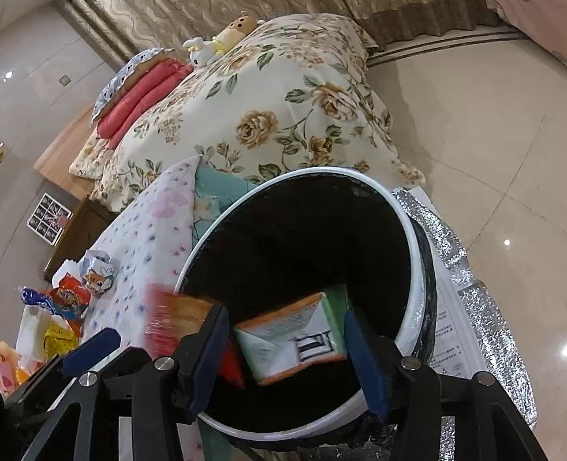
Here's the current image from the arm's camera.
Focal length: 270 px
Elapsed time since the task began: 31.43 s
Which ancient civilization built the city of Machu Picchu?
The Inca

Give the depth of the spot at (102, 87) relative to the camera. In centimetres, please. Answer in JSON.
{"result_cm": 167.1}

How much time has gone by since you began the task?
31.43 seconds have gone by since the task began.

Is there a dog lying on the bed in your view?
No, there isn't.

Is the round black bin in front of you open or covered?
The bin is open, with no lid over it.

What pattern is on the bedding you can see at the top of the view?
The bedding has a floral pattern of brownish flowers and green leaves on a pale background.

